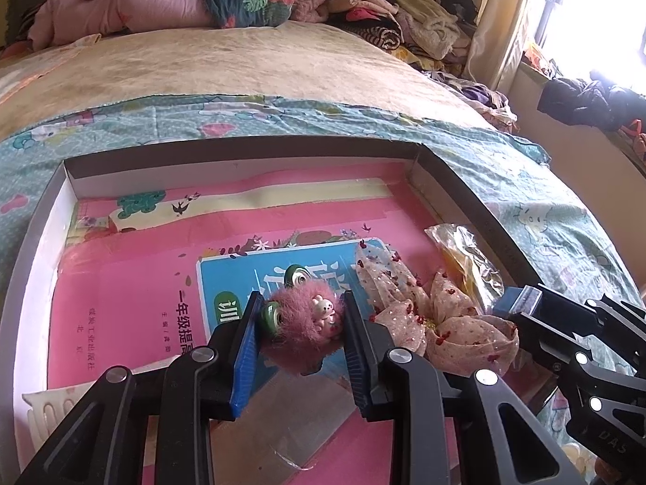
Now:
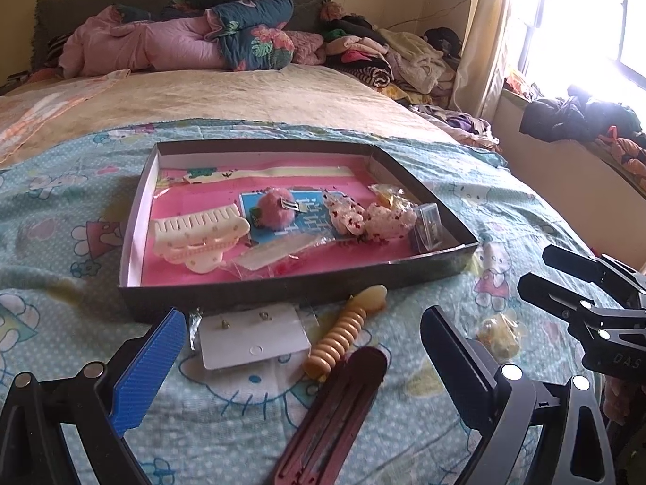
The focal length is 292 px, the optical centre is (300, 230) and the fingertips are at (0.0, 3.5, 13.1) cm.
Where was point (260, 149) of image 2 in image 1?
[239, 154]
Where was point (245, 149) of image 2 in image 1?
[214, 156]
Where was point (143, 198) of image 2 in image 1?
[33, 275]
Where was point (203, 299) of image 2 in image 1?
out of view
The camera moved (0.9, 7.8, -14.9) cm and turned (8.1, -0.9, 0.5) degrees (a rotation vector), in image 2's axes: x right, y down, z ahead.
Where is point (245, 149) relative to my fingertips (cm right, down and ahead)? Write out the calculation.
In image 1: (214, 156)
Lens distortion: small
Corrected for the turn = (214, 156) rotated by (-8.1, 0.9, -0.5) degrees = (221, 200)
Disparity in y = 200 - 149 = 51 px
Pixels from centre = 200 - 230 = -30 px
Depth = (focal length * move down - pixels from centre * move ahead) / disparity = (292 * 7.8 - (-30) * (-14.9)) / 51 = (2277.6 - 447) / 51 = 1830.6 / 51 = 35.9 cm
Right of the camera ≈ -7.1 cm
Down from the camera ≈ -10.4 cm
Offset = (right, down, depth) - fingertips = (-7.1, -10.4, 35.9) - (0.0, 3.5, 13.1) = (-7.1, -13.9, 22.8) cm
Between the fingers? no
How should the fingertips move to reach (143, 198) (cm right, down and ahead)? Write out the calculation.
In image 1: (33, 275)
Lens distortion: too large to triangulate
Depth ≈ 24.3 cm
Right of the camera ≈ -14.7 cm
Down from the camera ≈ -3.0 cm
Offset = (right, down, depth) - fingertips = (-14.7, -3.0, 24.3) - (0.0, 3.5, 13.1) = (-14.7, -6.5, 11.2) cm
Between the fingers? no
